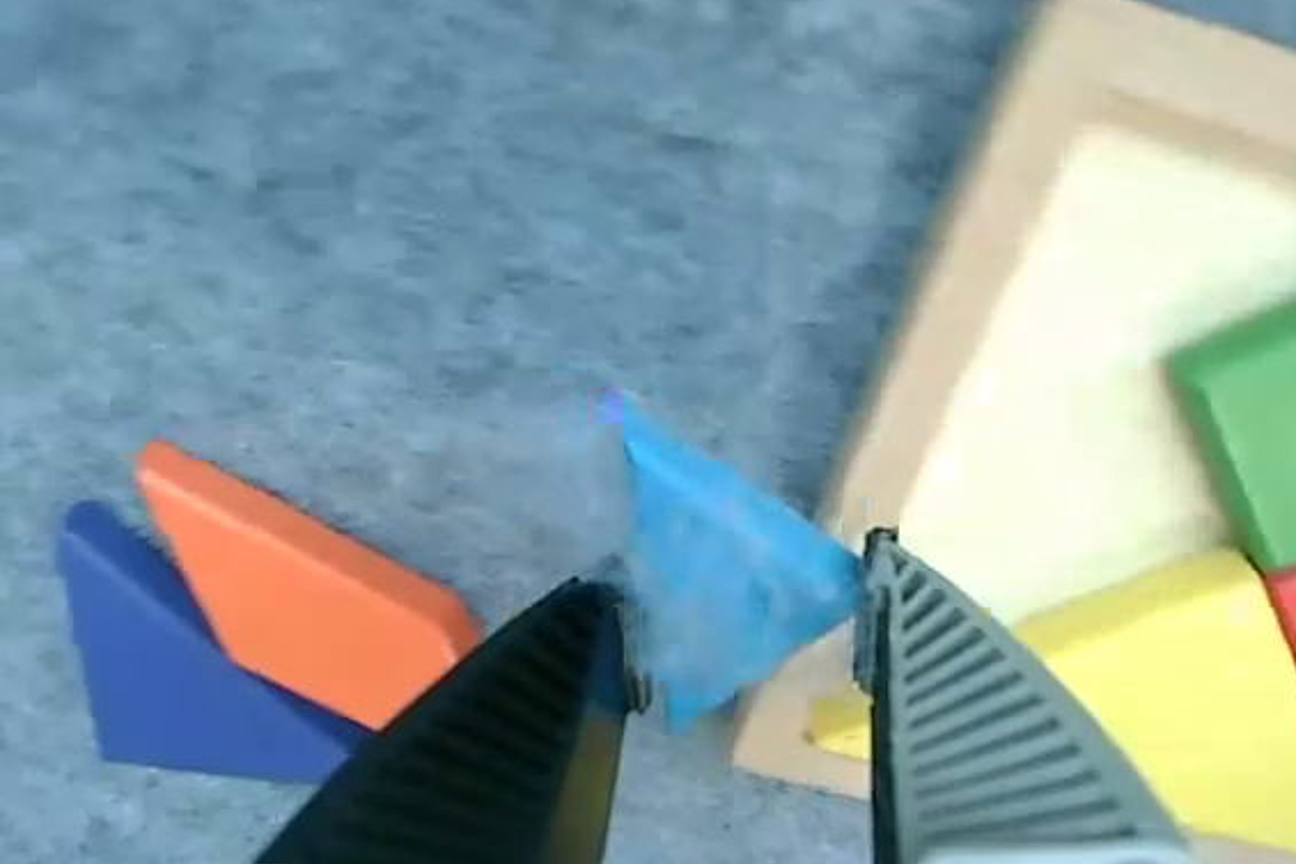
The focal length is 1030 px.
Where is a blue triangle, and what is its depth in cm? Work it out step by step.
Position in the image: (742, 583)
Edges: (629, 567), (820, 531)
Size in the image = sqrt((820 - 629)^2 + (567 - 531)^2) = 194 px
Actual size ≈ 2.3 cm
Distance = focal length * actual size / size in the image = 1030 * 2.3 / 194 = 12.2 cm
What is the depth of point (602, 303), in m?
0.14
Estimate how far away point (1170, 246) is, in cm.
12.9
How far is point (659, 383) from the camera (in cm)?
14.6
